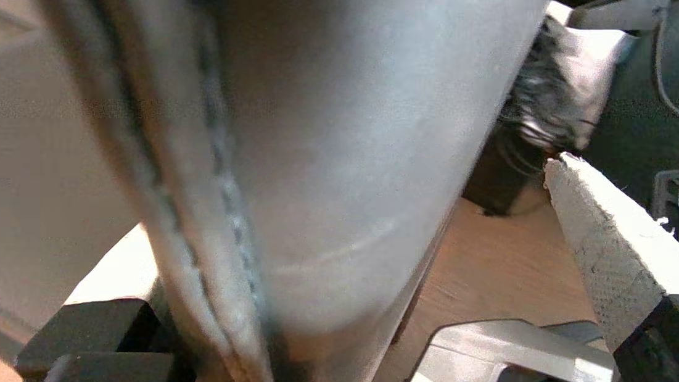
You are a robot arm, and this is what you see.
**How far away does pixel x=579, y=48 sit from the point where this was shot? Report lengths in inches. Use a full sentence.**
The depth of pixel x=579, y=48 is 32.7 in.

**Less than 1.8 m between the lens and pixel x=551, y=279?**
Yes.

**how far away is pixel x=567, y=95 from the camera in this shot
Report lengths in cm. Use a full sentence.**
The camera sees pixel x=567, y=95 at a depth of 84.8 cm.

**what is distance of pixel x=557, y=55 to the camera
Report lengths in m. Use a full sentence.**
Looking through the camera, pixel x=557, y=55 is about 0.838 m away.

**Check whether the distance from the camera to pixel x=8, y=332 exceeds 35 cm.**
Yes.

